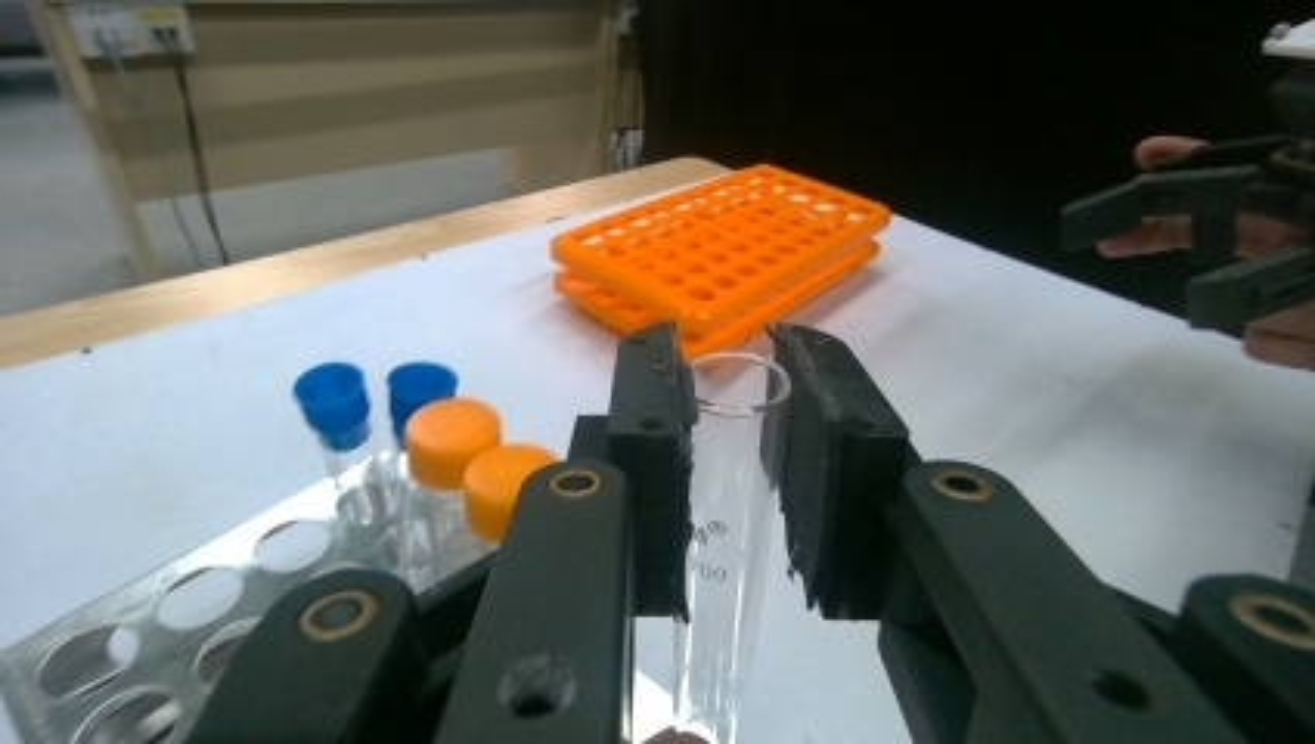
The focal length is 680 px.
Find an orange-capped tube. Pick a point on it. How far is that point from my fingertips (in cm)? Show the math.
Where the fingertips would meet: pixel (716, 383), depth ≈ 11.2 cm
Orange-capped tube: pixel (500, 472), depth ≈ 13.5 cm
Ahead = object depth - fingertip depth = 13.5 - 11.2 = 2.3 cm
Right of the fingertips ≈ -4.1 cm
Down from the fingertips ≈ 1.8 cm
Total distance = √(ahead² + right² + down²) = √(2.3² + (-4.1)² + 1.8²) = 5.0 cm
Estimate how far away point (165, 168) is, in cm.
132.5
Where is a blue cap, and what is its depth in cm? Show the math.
Pixel: (330, 382)
Edge pixels: (331, 364), (331, 447)
Span in pixels = 447 - 364 = 83 px
True span ≈ 2.1 cm
Depth = focal length × true span / span in pixels = 680 × 2.1 / 83 = 17.2 cm
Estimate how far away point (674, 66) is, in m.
1.493
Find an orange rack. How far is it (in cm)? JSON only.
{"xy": [714, 255], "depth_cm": 42.1}
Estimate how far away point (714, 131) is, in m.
1.578
